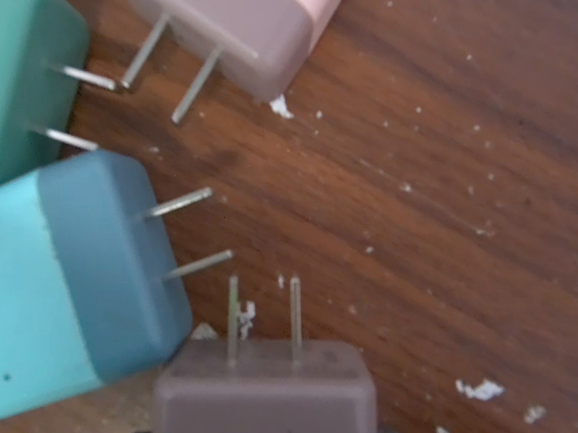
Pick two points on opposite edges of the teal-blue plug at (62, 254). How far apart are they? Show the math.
Physical span ≈ 4.3 cm
Opposite edges: (35, 170), (105, 384)
Apparent span = √((105 − 35)² + (384 − 170)²) = 225 px
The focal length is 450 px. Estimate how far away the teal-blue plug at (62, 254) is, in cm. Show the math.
Distance = focal length × physical span / apparent span = 450 × 4.3 / 225 = 8.6 cm
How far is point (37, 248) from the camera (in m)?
0.091
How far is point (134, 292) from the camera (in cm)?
9.0
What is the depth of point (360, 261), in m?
0.114
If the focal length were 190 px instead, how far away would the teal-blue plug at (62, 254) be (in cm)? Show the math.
Distance = focal length × physical span / apparent span = 190 × 4.3 / 225 = 3.6 cm
